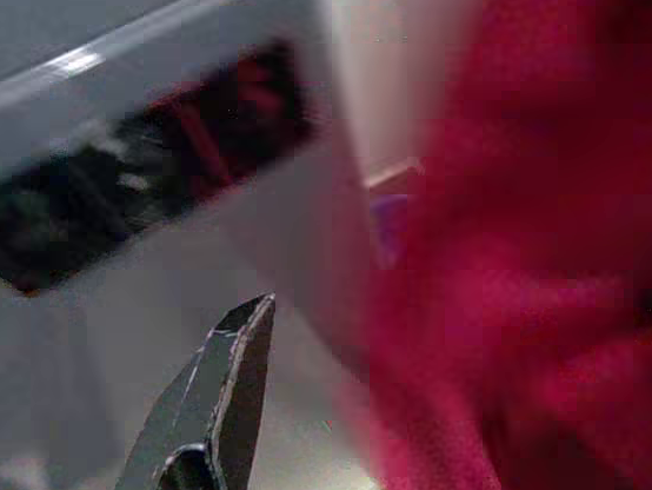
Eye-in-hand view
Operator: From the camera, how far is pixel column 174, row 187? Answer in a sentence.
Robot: Measured from the camera, pixel column 174, row 187 is 0.179 m away.
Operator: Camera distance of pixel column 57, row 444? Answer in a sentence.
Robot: From the lens, pixel column 57, row 444 is about 0.230 m away.
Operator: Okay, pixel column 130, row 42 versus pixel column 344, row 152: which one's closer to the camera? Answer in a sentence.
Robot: From the camera's viewpoint, the closer of pixel column 130, row 42 and pixel column 344, row 152 is pixel column 130, row 42.
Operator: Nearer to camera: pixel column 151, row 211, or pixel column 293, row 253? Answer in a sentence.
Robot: Weighing pixel column 151, row 211 against pixel column 293, row 253 for camera distance, the nearer is pixel column 151, row 211.
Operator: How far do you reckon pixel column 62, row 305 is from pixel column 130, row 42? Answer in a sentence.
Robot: Pixel column 62, row 305 and pixel column 130, row 42 are 0.103 m apart.
